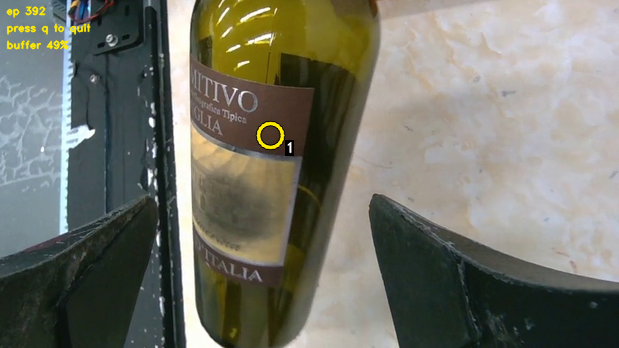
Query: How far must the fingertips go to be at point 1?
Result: I estimate 0.039 metres.
